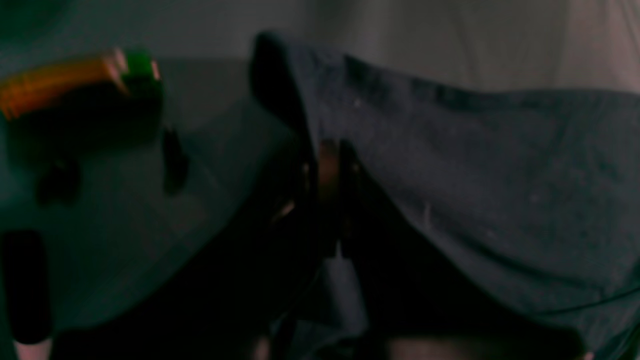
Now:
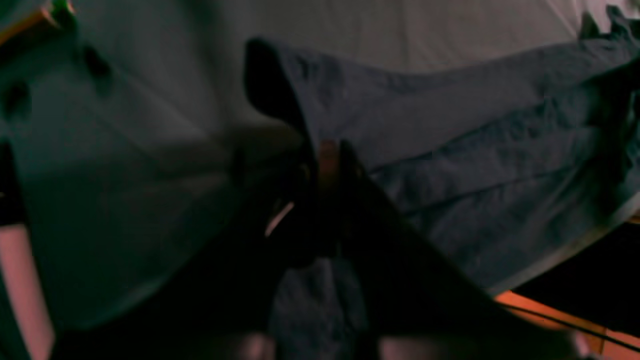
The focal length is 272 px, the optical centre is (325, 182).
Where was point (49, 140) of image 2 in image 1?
[94, 236]
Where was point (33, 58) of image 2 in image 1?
[102, 135]
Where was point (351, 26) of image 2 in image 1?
[475, 147]
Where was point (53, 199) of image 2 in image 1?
[80, 304]
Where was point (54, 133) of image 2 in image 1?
[103, 228]
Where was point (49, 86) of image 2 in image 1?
[112, 171]
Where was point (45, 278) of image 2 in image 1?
out of view
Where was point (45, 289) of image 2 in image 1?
out of view
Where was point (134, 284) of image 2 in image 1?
out of view
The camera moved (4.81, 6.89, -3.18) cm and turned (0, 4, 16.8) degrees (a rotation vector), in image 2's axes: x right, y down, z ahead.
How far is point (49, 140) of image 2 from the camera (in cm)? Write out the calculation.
Same point in image 1: (94, 236)
Lens distortion: small
Corrected for the turn = (94, 236) rotated by (0, -4, -16.8) degrees = (87, 311)
Disparity in y = 311 - 140 = 171 px
Pixels from centre = 311 - 182 = 129 px
Depth = (focal length * move down - pixels from centre * move ahead) / disparity = (272 * 6.89 - 129 * (-3.18)) / 171 = (1874.08 - (-410.22)) / 171 = 2284.3 / 171 = 13.4 cm
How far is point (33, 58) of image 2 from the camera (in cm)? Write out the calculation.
Same point in image 1: (102, 135)
Lens distortion: too large to triangulate
Estimated depth ~ 12.9 cm
